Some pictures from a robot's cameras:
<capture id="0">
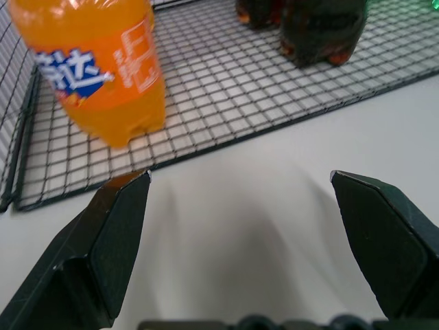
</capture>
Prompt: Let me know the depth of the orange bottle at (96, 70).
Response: The scene depth at the orange bottle at (96, 70) is 13.0 cm.

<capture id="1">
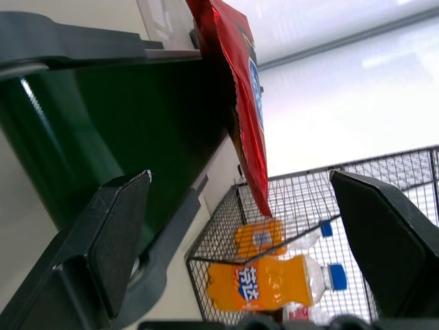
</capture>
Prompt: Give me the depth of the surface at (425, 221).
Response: The surface at (425, 221) lies at roughly 6.6 cm from the camera.

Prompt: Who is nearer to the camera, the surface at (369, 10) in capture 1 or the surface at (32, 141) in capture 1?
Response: In the comparison between the surface at (369, 10) in capture 1 and the surface at (32, 141) in capture 1, the closer to the camera is the surface at (32, 141) in capture 1.

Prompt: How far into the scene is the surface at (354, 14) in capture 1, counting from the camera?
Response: The distance from the camera to the surface at (354, 14) in capture 1 is 75.2 cm.

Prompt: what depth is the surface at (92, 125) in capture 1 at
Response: The picture puts the surface at (92, 125) in capture 1 at a depth of 9.5 cm.

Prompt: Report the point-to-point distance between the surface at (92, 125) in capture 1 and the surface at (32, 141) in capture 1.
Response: Measured in 3D, the distance from the surface at (92, 125) in capture 1 to the surface at (32, 141) in capture 1 is 2.0 cm.

